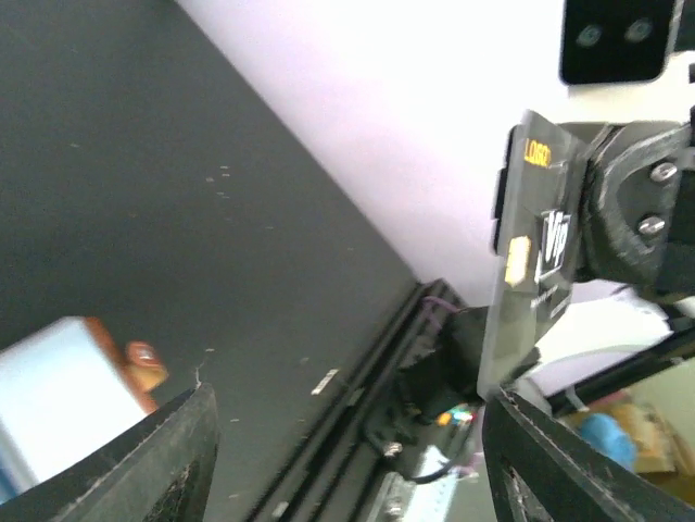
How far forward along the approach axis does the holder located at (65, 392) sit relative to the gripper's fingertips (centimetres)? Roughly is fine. 11 centimetres
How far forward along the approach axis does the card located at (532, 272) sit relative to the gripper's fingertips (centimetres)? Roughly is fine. 2 centimetres
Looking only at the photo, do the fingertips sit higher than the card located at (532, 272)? no
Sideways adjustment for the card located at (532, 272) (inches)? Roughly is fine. 2 inches to the right
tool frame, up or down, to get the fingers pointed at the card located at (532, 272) up
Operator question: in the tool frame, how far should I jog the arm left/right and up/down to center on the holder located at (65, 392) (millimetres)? 162 millimetres to the left, 96 millimetres down
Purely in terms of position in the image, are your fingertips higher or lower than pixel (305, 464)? higher
